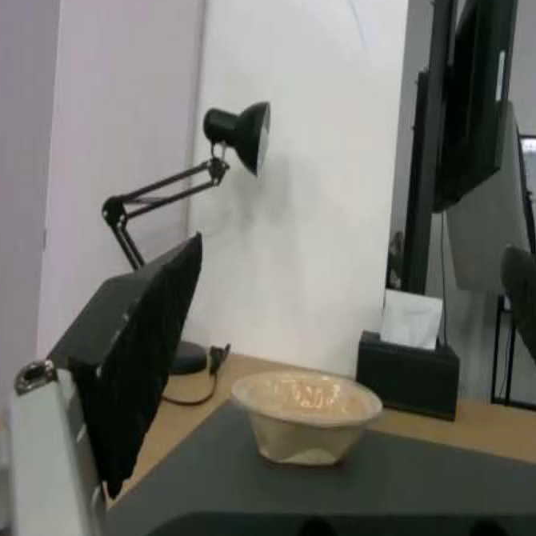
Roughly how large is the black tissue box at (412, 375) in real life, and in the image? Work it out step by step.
Real span ≈ 19.5 cm
Endpoints: (357, 366), (458, 384)
Span in the image = √((458 − 357)² + (384 − 366)²) = 103 px
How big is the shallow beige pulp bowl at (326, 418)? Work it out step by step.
Real span ≈ 16.0 cm
Endpoints: (250, 418), (373, 418)
Span in the image = 373 − 250 = 123 px
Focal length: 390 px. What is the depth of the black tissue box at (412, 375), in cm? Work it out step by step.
Depth = focal length × real span / span in the image = 390 × 19.5 / 103 = 73.8 cm
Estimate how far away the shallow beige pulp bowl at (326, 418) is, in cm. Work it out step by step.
Depth = focal length × real span / span in the image = 390 × 16.0 / 123 = 50.7 cm
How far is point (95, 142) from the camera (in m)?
1.032
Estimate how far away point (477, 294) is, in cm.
293.9
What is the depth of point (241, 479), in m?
0.475
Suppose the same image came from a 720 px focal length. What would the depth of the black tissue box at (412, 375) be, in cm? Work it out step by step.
Depth = focal length × real span / span in the image = 720 × 19.5 / 103 = 136.3 cm
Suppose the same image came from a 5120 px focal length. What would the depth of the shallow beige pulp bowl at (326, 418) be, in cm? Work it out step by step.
Depth = focal length × real span / span in the image = 5120 × 16.0 / 123 = 666.0 cm
